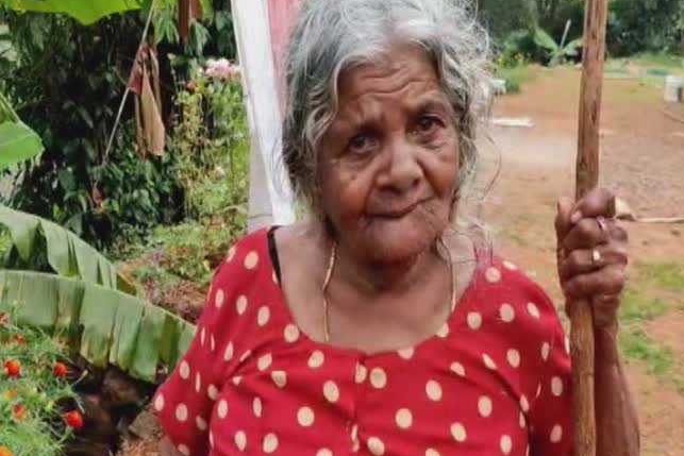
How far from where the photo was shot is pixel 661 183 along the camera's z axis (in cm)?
843

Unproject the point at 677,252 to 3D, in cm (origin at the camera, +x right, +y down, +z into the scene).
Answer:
(209, 15, 645)

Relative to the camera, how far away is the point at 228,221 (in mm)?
5291

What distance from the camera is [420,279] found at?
164 centimetres

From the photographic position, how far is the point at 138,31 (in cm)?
620

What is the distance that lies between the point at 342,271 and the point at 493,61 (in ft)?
1.38

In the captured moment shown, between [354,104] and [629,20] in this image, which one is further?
[629,20]

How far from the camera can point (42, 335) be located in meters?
3.64

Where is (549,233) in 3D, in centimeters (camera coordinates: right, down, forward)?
(136, 3, 678)

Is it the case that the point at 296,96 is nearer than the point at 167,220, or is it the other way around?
the point at 296,96

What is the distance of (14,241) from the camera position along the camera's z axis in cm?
381

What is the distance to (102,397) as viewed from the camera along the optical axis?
4.30 meters

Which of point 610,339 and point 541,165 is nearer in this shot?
point 610,339

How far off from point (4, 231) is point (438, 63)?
485cm

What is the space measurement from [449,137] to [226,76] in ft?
12.8

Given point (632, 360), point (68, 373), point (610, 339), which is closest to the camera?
point (610, 339)

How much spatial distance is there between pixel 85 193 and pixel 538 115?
7210mm

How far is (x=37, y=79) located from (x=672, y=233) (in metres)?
4.24

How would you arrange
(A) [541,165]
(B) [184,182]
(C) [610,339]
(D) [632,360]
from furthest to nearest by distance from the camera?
(A) [541,165] > (B) [184,182] > (D) [632,360] > (C) [610,339]

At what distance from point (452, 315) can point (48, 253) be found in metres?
2.56

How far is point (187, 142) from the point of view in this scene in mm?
5757

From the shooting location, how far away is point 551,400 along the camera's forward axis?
1573 mm

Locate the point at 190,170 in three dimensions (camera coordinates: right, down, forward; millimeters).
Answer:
(-849, -323, 5771)
